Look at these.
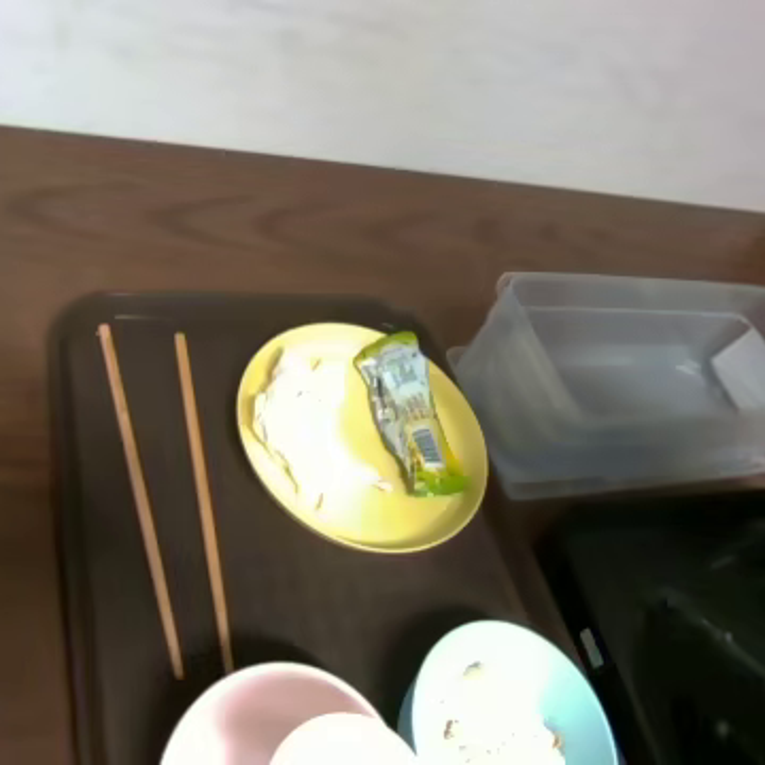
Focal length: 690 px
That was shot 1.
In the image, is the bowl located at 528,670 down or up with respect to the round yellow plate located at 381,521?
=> down
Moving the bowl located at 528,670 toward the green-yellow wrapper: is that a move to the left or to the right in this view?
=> left
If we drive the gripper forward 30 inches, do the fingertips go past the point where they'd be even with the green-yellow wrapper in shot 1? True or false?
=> true
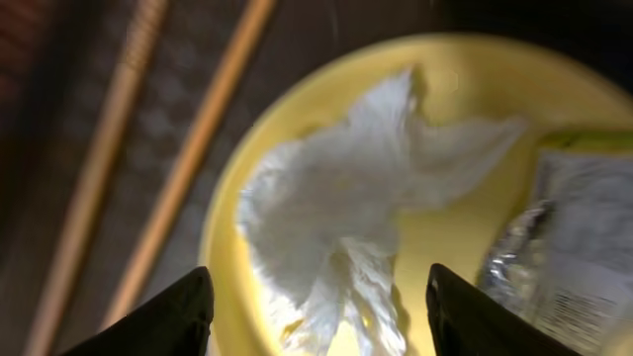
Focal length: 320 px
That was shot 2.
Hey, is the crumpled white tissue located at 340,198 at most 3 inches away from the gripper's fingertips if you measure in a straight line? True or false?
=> true
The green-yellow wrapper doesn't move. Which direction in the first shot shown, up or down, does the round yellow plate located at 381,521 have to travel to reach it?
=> up
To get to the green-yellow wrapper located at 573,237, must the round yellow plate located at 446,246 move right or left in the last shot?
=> right
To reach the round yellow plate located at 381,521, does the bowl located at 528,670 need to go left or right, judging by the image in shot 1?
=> left
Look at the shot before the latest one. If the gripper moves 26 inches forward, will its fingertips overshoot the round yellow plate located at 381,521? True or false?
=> true
